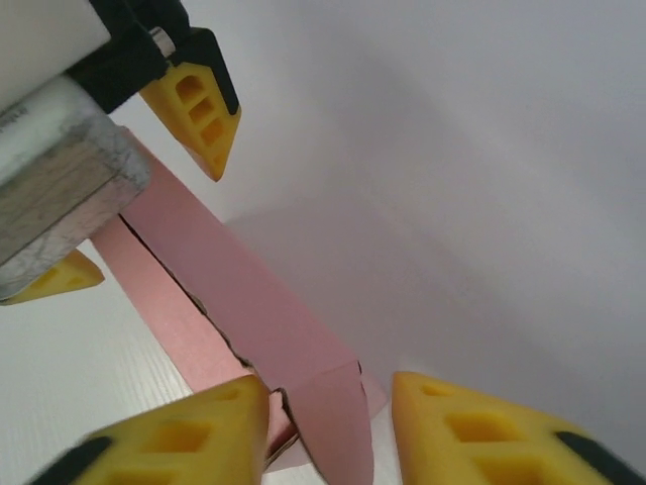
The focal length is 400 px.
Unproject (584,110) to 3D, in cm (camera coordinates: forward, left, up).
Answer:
(23.7, -15.8, 8.0)

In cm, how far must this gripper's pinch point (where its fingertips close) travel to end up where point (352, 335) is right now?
12.0

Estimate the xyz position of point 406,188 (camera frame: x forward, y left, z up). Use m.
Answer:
(0.242, -0.050, 0.033)

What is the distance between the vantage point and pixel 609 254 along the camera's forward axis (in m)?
0.199

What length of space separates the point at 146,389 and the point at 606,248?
0.859ft

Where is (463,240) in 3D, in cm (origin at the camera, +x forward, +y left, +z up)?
(22.0, -7.7, 0.1)

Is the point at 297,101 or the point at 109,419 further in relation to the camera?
the point at 297,101

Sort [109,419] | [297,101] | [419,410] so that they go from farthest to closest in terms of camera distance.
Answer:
[297,101] > [109,419] > [419,410]

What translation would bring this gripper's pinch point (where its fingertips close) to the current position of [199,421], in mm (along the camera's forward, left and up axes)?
(-22, 24, 3)

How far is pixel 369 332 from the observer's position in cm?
21.0

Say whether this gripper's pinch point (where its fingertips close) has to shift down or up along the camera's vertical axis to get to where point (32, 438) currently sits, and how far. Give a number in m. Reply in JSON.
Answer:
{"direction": "down", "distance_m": 0.079}

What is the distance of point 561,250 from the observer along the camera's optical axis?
206 mm

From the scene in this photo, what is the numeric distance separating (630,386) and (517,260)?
0.240 feet

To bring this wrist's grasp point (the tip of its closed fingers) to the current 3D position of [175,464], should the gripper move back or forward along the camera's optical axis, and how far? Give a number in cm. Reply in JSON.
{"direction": "back", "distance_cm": 3.5}

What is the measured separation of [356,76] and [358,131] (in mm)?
52

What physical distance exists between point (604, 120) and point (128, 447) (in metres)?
0.279

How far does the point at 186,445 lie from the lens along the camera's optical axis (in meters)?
0.072

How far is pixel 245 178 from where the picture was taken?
27.4 cm

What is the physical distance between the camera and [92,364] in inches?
9.45

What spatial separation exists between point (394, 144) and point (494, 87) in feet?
0.253

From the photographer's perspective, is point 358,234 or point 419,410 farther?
point 358,234

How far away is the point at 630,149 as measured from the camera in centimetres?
22.0

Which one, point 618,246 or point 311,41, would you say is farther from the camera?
point 311,41

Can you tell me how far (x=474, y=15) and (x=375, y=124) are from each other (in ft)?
0.390

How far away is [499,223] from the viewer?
0.720ft

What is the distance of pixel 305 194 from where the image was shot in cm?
25.7

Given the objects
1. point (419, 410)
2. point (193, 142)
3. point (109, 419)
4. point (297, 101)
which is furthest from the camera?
point (297, 101)
